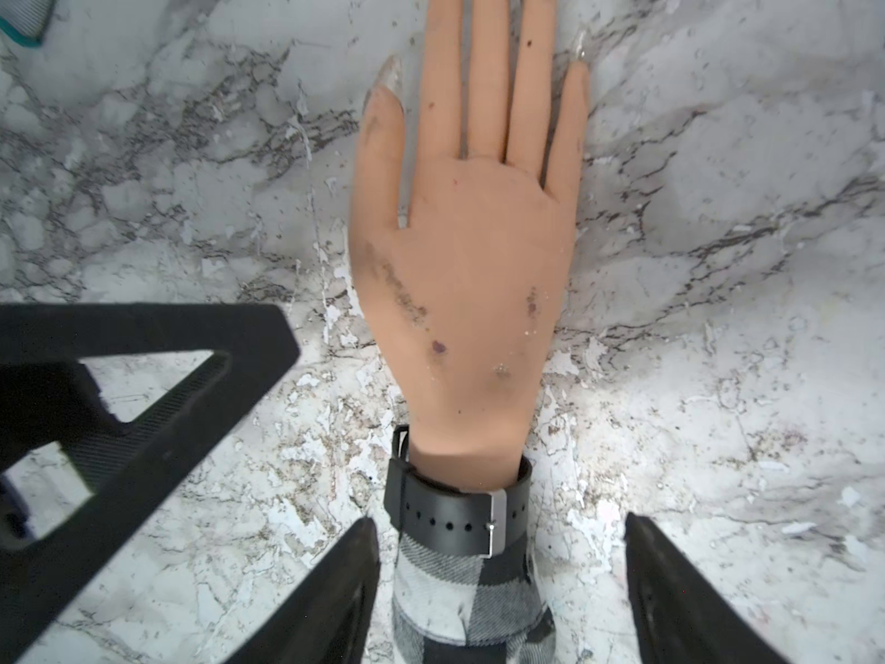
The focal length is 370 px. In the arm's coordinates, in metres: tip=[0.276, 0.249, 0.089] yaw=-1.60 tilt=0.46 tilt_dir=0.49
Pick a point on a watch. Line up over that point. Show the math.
Watch: at (457, 522)
Spot straight below the gripper: (536, 433)
Error right in the image ≈ -0.021 m
Error up in the image ≈ -0.016 m
Image right, in the arm's axes = (cos(yaw), sin(yaw)) = (cos(-1.60), sin(-1.60)) = (-0.029, -1.000)
Image up, in the arm's axes = (-sin(yaw), cos(yaw)) = (1.000, -0.029)
Move = error right * image right + error up * image up = -0.021 * (-0.029, -1.000) + (-0.016) * (1.000, -0.029) = (-0.015, 0.021) m
New position = tip + move = (0.276, 0.249) + (-0.015, 0.021) = (0.261, 0.270) m
Length of the move = sqrt((-0.015)^2 + 0.021^2) = 0.026 m
Lined up already (within 0.02 m)? 0.026 >= 0.02, so no
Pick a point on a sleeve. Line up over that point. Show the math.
Sleeve: at (472, 614)
Spot straight below the gripper: (536, 433)
Error right in the image ≈ -0.016 m
Error up in the image ≈ -0.047 m
Image right, in the arm's axes = (cos(yaw), sin(yaw)) = (cos(-1.60), sin(-1.60)) = (-0.029, -1.000)
Image up, in the arm's axes = (-sin(yaw), cos(yaw)) = (1.000, -0.029)
Move = error right * image right + error up * image up = -0.016 * (-0.029, -1.000) + (-0.047) * (1.000, -0.029) = (-0.047, 0.017) m
New position = tip + move = (0.276, 0.249) + (-0.047, 0.017) = (0.229, 0.266) m
Length of the move = sqrt((-0.047)^2 + 0.017^2) = 0.050 m
Lined up already (within 0.02 m)? 0.050 >= 0.02, so no
